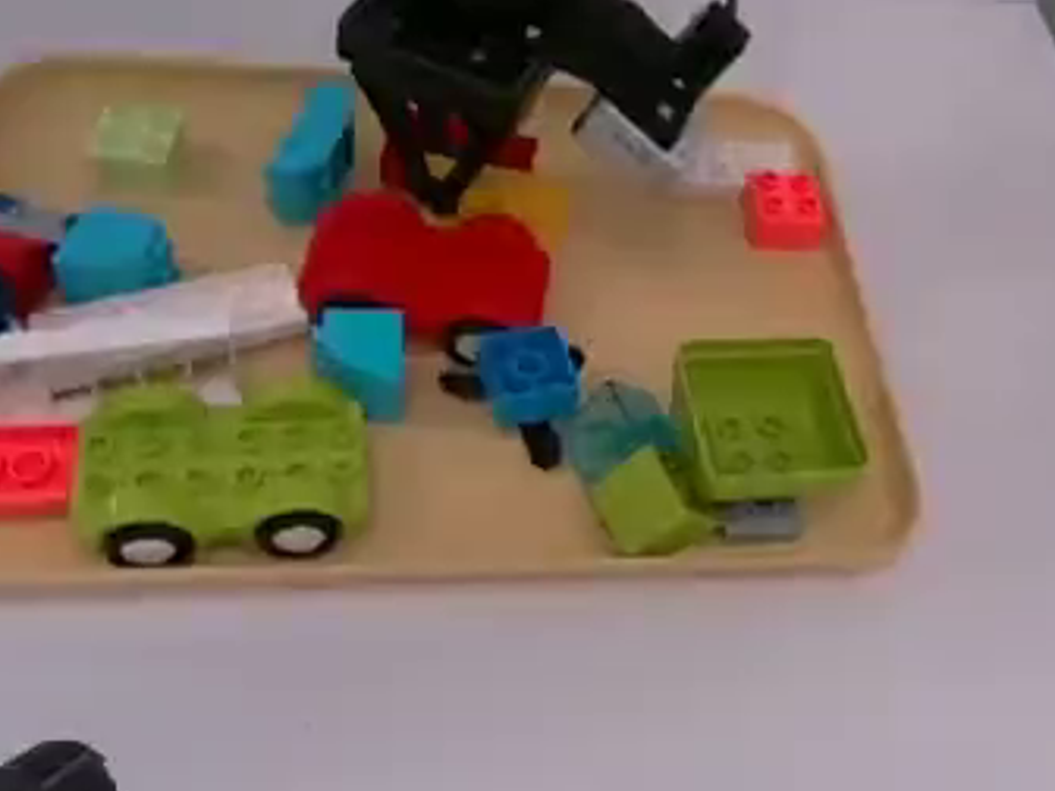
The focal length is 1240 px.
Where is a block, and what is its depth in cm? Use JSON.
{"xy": [356, 340], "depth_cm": 45.7}
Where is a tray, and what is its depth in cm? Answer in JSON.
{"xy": [654, 268], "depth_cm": 55.3}
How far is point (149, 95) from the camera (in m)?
0.559
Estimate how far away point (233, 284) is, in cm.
48.1
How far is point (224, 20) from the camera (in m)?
0.608
